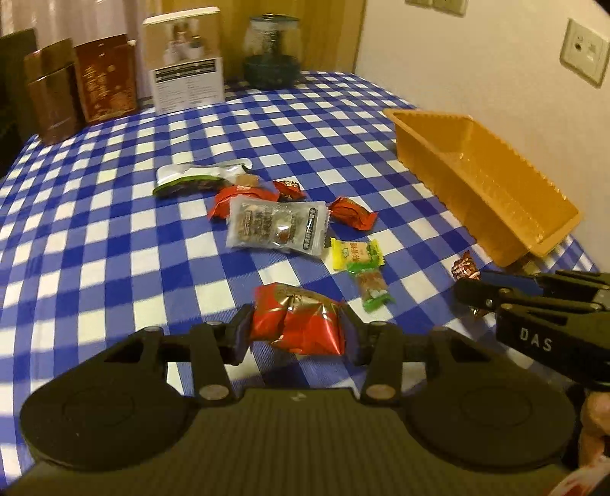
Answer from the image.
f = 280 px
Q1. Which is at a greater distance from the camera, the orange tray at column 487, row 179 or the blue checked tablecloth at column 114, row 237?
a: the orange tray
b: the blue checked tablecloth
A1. a: the orange tray

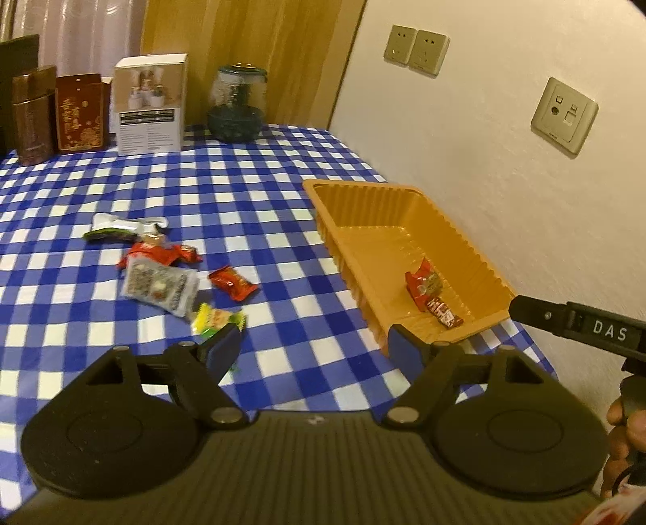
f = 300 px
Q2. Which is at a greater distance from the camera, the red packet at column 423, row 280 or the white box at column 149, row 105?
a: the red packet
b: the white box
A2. b: the white box

